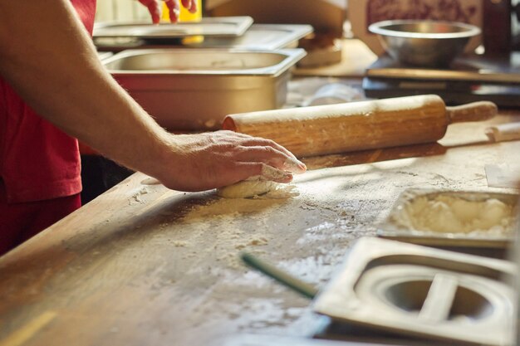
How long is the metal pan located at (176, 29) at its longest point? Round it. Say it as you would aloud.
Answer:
Thirty centimetres.
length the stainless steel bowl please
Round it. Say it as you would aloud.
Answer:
Nineteen centimetres.
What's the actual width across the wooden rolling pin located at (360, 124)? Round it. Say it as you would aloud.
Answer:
Seven centimetres.
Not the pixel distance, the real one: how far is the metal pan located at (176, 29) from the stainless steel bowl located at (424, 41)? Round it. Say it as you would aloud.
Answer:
Forty-nine centimetres.
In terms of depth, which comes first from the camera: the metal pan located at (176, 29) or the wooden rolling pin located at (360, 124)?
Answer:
The wooden rolling pin.
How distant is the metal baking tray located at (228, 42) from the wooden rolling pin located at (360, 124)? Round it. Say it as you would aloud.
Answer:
Fifty-two centimetres.
